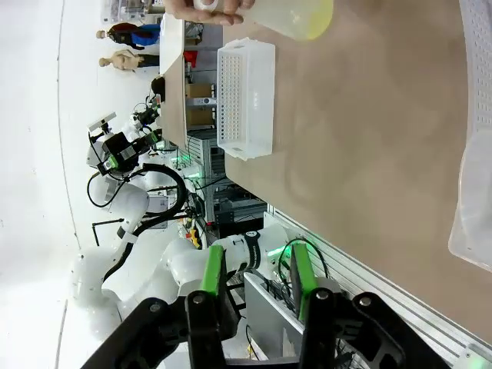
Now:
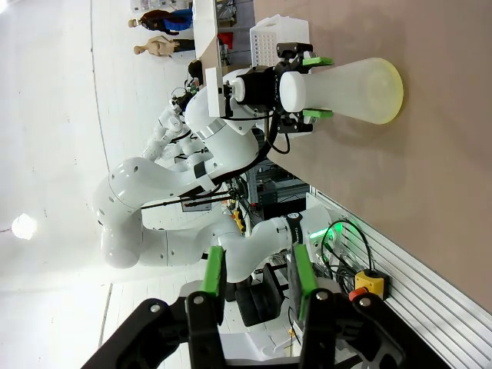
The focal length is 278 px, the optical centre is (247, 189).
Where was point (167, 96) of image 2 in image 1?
[128, 111]
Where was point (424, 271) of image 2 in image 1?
[381, 286]
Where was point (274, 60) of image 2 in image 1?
[238, 81]
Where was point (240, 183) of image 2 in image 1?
[197, 201]
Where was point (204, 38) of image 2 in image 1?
[169, 54]
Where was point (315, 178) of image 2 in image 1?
[274, 196]
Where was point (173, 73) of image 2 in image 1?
[135, 88]
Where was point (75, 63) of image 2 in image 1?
[41, 71]
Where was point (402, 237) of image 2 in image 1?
[358, 252]
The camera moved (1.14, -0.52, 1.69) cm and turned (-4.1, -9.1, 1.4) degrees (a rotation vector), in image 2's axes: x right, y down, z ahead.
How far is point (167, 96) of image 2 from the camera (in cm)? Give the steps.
Same point in image 1: (128, 111)
Lens distortion: too large to triangulate
Estimated depth ≈ 381.6 cm
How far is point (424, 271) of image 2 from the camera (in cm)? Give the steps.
Same point in image 1: (381, 286)
Lens distortion: too large to triangulate
Estimated depth ≈ 50.9 cm
